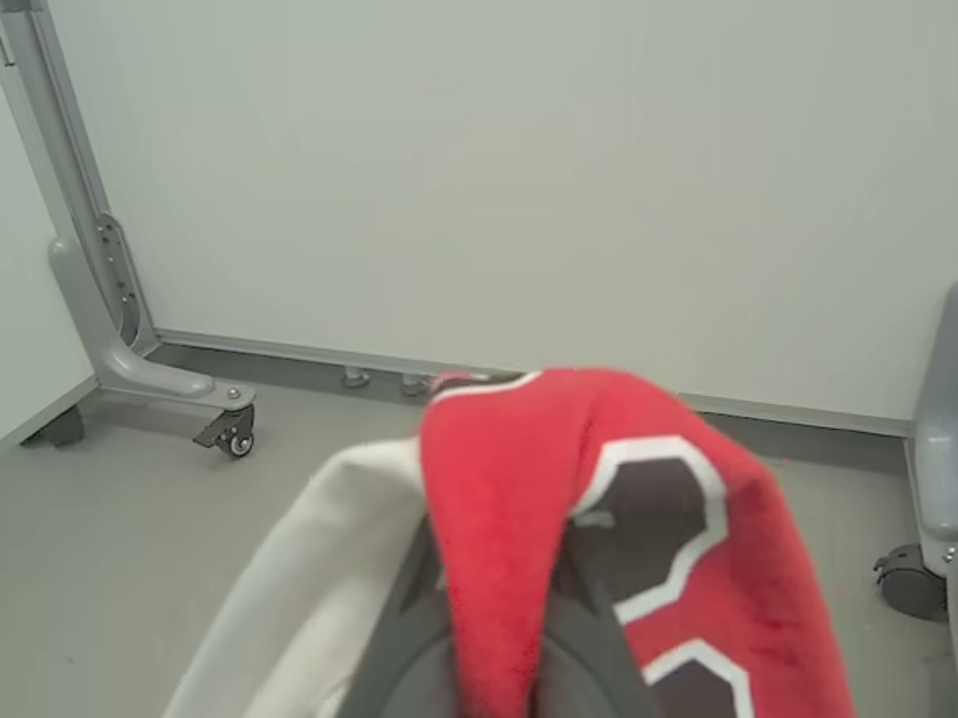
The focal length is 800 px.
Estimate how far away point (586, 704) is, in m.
0.07
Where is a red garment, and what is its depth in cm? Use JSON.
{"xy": [568, 447], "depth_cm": 9.8}
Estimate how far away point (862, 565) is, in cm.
74.2
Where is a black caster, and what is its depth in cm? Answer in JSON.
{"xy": [916, 591], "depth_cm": 67.6}
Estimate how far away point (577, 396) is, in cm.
10.7
